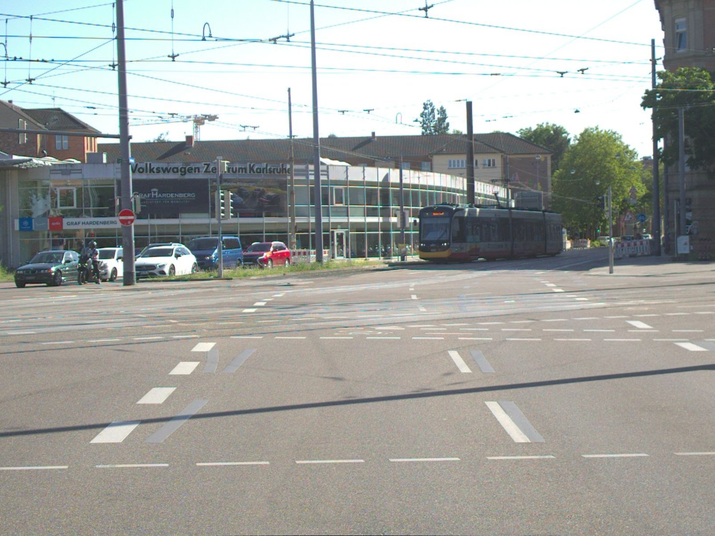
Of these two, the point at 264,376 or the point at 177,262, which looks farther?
the point at 177,262

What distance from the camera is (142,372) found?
59.7 ft

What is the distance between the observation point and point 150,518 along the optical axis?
29.0 feet

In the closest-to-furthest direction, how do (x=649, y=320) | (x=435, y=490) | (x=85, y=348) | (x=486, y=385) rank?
(x=435, y=490), (x=486, y=385), (x=85, y=348), (x=649, y=320)

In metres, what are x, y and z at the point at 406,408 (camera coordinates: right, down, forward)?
(0.46, 1.32, 14.54)

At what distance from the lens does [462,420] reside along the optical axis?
13661 mm

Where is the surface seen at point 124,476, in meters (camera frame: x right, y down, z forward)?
(-1.58, 1.40, 10.35)

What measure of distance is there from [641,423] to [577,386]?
2947 millimetres

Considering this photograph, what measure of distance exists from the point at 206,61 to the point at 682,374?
710 inches

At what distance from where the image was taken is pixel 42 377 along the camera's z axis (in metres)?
17.5

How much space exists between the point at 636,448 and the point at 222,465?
10.7ft

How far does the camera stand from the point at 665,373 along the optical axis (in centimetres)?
1806

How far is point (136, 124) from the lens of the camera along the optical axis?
54722mm

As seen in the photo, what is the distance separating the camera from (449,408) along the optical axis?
1441cm

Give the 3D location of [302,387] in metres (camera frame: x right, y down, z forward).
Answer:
(-0.60, 1.28, 16.51)

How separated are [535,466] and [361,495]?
1771mm

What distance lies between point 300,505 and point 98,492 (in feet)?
4.49

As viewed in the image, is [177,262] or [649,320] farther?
[177,262]

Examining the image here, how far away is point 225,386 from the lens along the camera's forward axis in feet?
54.6

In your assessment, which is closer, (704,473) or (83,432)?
(704,473)

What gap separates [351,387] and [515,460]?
542 cm

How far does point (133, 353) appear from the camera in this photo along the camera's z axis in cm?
2049

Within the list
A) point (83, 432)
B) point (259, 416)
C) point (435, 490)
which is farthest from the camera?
point (259, 416)
